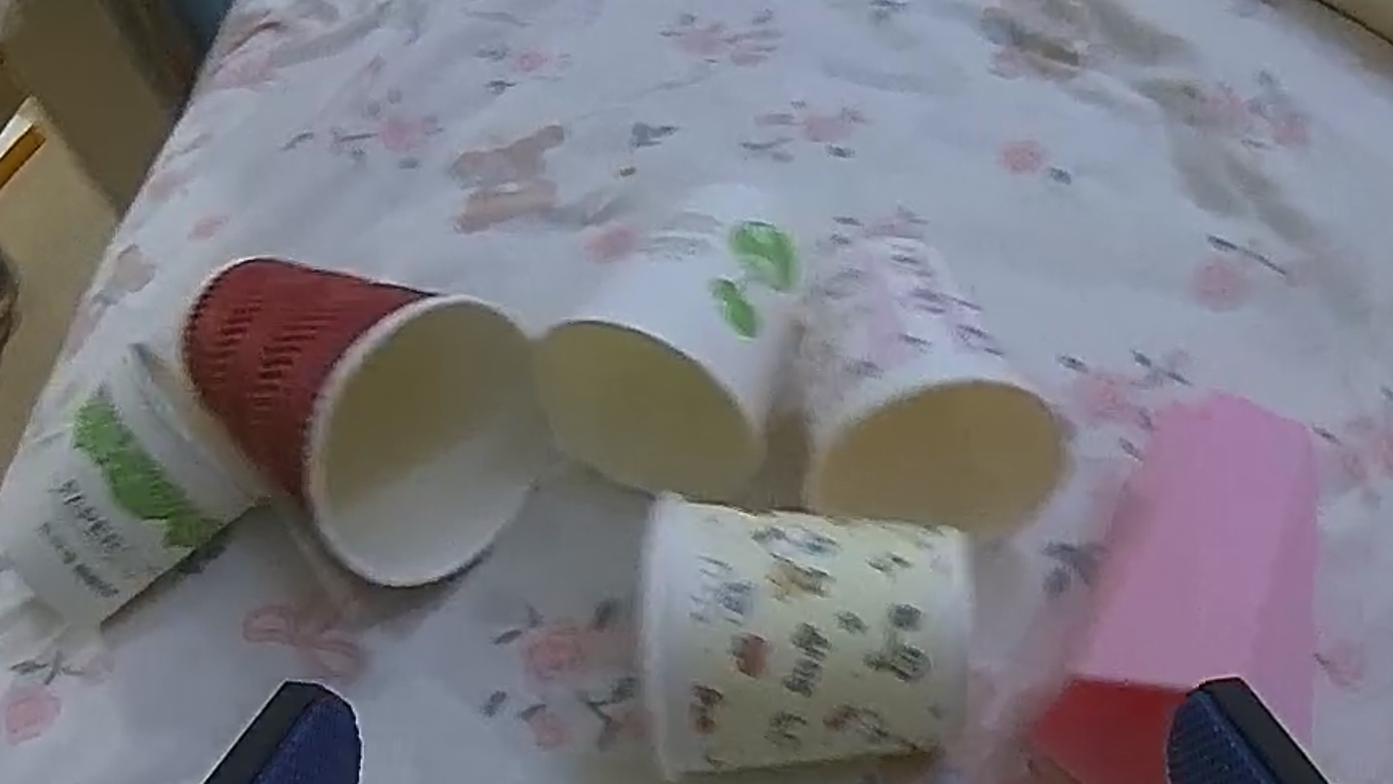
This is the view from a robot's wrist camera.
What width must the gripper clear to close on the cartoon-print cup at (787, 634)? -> 2.8 in
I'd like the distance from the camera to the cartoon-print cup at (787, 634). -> 8.1 in
